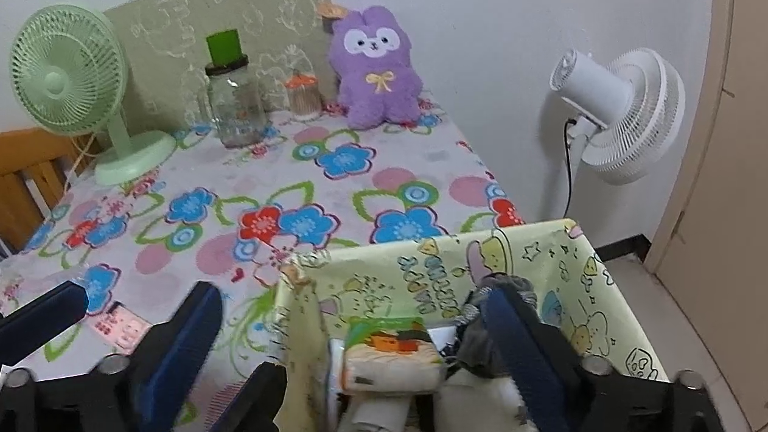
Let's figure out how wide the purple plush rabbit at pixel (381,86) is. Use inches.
Close to 4.6 inches.

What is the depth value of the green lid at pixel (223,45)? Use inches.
Looks like 20.4 inches.

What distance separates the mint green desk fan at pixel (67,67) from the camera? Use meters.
The camera is 0.398 meters from the mint green desk fan at pixel (67,67).

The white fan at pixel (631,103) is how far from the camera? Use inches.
Estimated at 21.5 inches.

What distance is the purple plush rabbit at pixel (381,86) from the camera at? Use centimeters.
The depth is 56.7 centimeters.

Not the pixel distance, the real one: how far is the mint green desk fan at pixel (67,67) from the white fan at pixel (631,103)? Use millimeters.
Around 936 millimeters.

